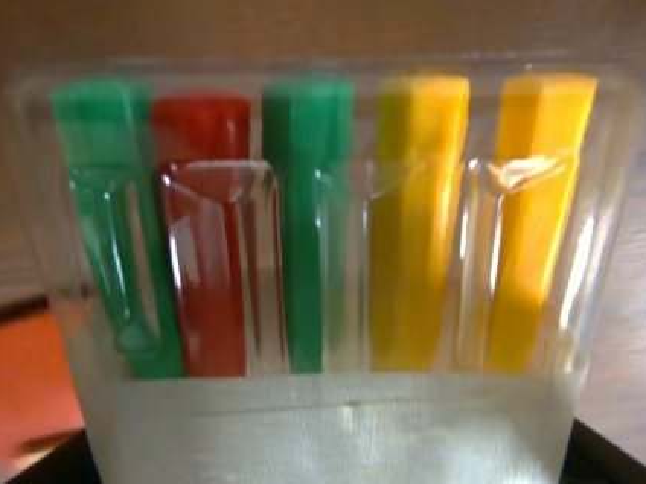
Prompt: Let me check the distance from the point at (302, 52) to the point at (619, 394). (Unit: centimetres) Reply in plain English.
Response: In the real scene, the point at (302, 52) and the point at (619, 394) are separated by 17.7 centimetres, point to point.

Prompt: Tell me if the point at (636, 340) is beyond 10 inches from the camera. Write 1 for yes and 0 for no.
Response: 0

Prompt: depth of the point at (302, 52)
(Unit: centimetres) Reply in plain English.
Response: The estimated depth of the point at (302, 52) from the camera is 14.2 centimetres.

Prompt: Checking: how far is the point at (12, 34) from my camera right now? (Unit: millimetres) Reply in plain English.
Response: The point at (12, 34) has a depth from the camera of 144 millimetres.

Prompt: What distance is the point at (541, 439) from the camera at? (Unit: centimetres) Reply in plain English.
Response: The distance between the lens and the point at (541, 439) is 6.8 centimetres.

